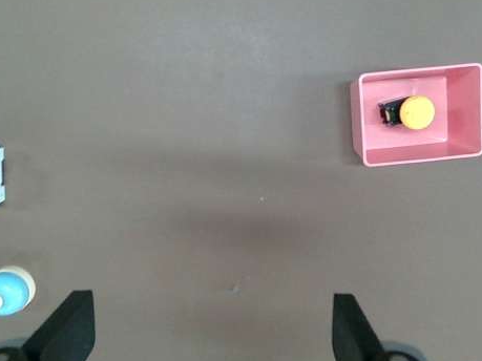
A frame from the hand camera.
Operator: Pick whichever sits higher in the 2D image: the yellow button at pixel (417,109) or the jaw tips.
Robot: the yellow button at pixel (417,109)
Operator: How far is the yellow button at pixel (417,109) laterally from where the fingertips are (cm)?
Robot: right by 21.0 centimetres
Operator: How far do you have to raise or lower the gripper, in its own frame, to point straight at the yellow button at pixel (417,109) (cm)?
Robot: up by 7.7 centimetres
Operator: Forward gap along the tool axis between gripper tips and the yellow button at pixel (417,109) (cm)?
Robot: 30.3 centimetres
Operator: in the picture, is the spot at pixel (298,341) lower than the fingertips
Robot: yes
